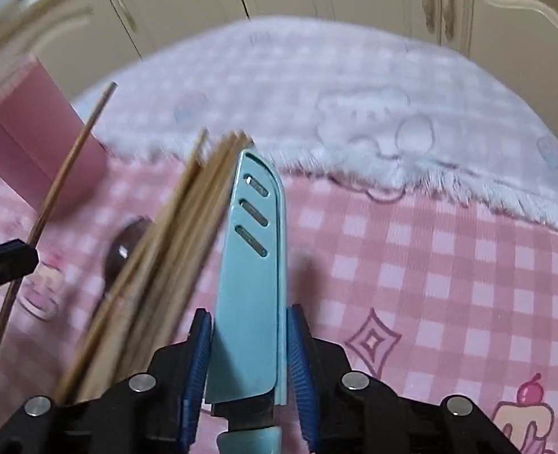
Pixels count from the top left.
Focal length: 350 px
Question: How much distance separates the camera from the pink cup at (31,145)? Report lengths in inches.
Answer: 7.4

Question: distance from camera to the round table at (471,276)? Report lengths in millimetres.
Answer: 154

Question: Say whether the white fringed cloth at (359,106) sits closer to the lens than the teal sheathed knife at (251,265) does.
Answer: Nope.

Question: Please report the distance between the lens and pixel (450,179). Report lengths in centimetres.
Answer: 18.1

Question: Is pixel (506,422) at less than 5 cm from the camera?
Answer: Nope.

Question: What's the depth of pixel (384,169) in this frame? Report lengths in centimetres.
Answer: 19.3

